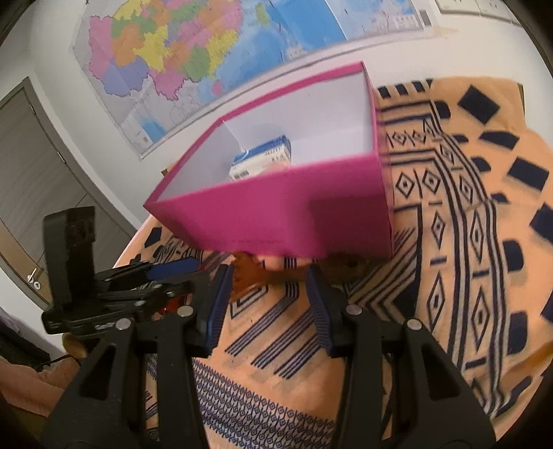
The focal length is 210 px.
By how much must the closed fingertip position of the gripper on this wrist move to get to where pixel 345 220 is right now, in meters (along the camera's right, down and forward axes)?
(0.051, -0.034, 0.008)

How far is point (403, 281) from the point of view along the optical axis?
0.135 metres

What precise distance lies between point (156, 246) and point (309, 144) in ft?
1.182

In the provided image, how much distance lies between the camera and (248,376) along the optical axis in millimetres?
141

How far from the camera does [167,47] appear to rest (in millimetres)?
322

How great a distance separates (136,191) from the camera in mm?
963

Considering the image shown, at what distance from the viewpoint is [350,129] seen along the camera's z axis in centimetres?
31.0

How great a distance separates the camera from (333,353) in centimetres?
6.5

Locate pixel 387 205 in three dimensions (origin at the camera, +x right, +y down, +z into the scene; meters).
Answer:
(0.073, -0.007, 0.116)

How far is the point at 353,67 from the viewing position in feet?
0.742

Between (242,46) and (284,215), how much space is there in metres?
0.342

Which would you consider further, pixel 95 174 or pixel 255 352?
pixel 95 174

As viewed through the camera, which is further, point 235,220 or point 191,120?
point 191,120

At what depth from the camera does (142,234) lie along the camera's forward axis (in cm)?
48.9

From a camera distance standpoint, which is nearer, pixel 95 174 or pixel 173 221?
pixel 173 221

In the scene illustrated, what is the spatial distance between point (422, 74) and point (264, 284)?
1.247 ft

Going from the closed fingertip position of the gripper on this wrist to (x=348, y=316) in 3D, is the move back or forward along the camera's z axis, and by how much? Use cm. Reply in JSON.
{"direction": "back", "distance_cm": 5.7}

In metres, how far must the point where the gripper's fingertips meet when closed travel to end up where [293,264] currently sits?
0.083

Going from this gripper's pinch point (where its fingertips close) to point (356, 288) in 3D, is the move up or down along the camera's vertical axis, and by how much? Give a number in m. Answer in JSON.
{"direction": "down", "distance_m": 0.021}

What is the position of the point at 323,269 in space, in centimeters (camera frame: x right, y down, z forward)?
(4.7, 4.4, 17.0)

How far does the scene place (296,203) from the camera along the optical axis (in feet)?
0.465

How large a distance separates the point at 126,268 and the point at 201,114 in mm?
396

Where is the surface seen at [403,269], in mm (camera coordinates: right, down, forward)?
(108, 42, 140)

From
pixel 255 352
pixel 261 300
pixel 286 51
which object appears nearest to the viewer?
pixel 255 352

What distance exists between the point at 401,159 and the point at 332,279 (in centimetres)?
17.9

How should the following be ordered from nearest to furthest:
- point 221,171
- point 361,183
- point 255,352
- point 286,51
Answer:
point 361,183 → point 255,352 → point 286,51 → point 221,171

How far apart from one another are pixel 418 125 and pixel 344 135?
12.7 cm
